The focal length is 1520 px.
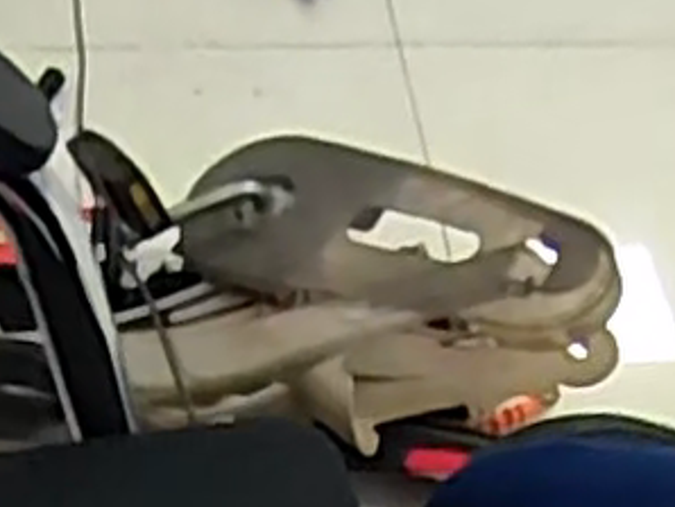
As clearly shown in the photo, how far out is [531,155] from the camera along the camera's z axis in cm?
172.4

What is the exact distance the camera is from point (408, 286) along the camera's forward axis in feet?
3.432

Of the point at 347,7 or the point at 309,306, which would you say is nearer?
the point at 309,306

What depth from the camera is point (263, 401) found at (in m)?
1.059

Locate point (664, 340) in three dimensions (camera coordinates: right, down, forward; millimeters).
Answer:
(401, 107, 1877)

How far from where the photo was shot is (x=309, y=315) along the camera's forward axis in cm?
105.4

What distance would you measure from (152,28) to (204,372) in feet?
1.897

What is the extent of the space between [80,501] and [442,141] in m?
1.173

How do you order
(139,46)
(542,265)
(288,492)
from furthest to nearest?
(139,46) → (542,265) → (288,492)

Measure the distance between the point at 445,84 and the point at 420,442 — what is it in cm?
57.6

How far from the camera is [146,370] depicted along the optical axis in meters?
1.100

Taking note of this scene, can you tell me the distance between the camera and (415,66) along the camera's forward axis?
5.153 ft

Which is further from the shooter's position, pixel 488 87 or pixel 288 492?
pixel 488 87

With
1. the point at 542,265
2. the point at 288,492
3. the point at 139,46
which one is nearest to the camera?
the point at 288,492

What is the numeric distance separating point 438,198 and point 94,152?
243 millimetres

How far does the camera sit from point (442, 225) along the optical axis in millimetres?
1061

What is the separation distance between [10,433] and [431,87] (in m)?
0.646

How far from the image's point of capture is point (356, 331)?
1046mm

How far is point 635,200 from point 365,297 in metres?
0.799

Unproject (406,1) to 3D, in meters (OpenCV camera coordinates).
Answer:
(0.069, -0.252, 1.550)

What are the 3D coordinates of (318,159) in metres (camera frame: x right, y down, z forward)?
(-0.015, -0.070, 1.156)

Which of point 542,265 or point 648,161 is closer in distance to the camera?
point 542,265

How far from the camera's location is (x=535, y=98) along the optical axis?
1.648m
